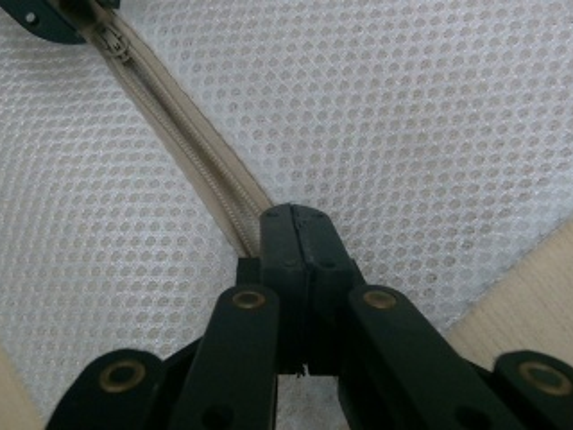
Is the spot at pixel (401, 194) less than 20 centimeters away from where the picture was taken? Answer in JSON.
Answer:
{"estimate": true}
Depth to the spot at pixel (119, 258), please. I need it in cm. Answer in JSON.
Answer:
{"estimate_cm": 11.1}
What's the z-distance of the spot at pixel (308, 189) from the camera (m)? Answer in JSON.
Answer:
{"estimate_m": 0.111}
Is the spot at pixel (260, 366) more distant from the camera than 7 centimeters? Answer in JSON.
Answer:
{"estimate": false}
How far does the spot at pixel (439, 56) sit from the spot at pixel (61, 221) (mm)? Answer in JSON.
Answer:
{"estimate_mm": 122}
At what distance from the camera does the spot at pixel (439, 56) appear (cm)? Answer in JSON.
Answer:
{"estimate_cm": 11.7}
